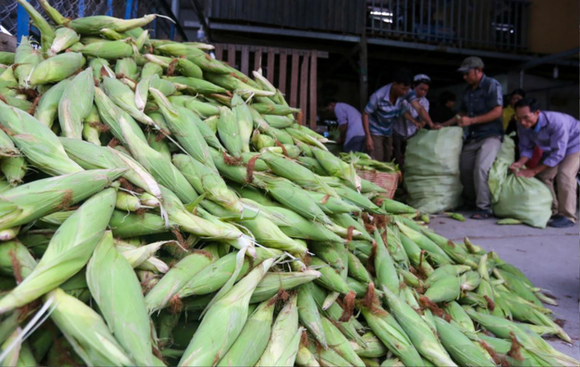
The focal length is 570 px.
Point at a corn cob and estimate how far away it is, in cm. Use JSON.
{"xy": [76, 104], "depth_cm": 175.5}
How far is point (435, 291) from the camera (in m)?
1.971
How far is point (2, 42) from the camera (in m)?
2.163
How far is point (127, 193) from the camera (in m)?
1.592
